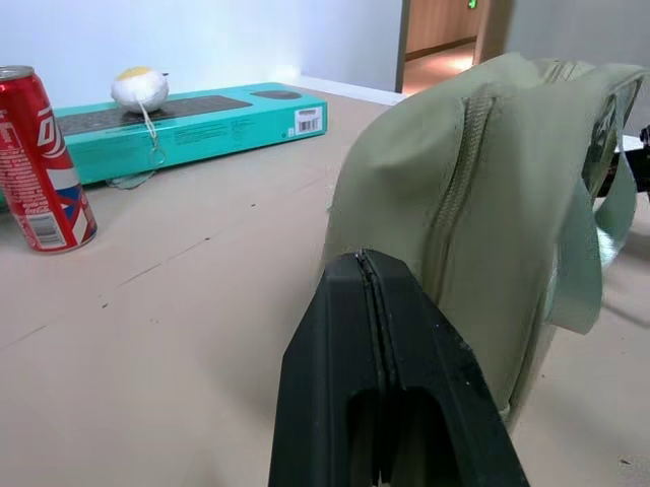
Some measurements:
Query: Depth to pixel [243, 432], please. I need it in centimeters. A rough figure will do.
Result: 21cm
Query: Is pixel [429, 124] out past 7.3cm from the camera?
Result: Yep
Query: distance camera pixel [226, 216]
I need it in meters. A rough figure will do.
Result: 0.39m
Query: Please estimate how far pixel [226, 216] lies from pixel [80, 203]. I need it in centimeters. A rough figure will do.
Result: 12cm
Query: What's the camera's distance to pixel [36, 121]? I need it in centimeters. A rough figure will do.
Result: 29cm
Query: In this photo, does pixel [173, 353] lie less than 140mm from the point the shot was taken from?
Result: Nope
